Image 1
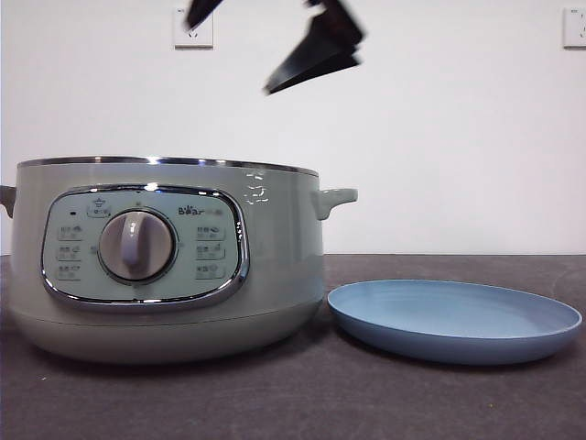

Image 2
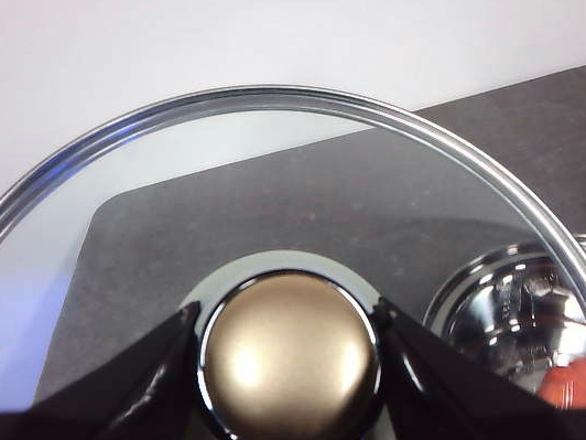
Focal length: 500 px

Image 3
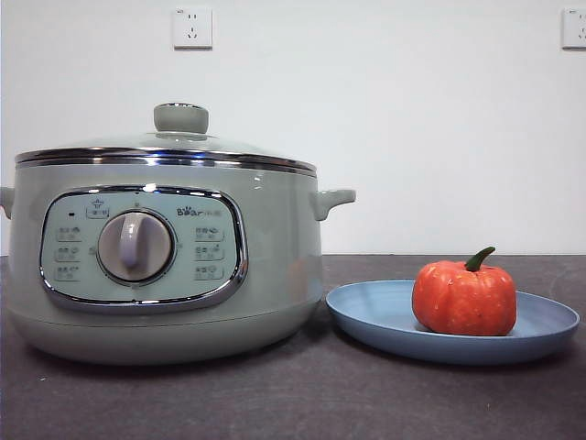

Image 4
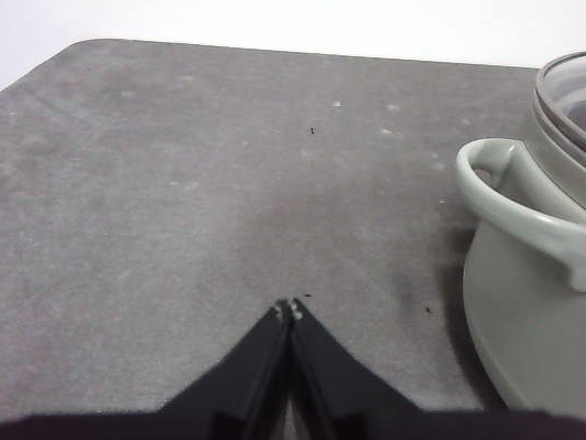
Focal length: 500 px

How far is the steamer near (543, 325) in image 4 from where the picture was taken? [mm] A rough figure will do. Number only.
199
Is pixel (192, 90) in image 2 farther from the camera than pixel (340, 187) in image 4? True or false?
true
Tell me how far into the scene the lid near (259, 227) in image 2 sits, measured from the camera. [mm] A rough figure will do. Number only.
743
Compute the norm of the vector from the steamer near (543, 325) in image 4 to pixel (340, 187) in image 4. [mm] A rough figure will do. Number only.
235
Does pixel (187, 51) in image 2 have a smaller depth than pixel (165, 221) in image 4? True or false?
false
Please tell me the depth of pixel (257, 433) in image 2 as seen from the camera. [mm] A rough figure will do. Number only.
98
